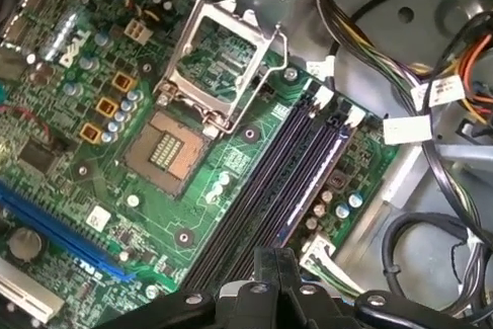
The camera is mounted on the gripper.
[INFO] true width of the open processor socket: 4.0 centimeters
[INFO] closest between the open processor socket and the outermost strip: the outermost strip
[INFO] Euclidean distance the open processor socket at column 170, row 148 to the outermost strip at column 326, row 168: 9.5 centimeters
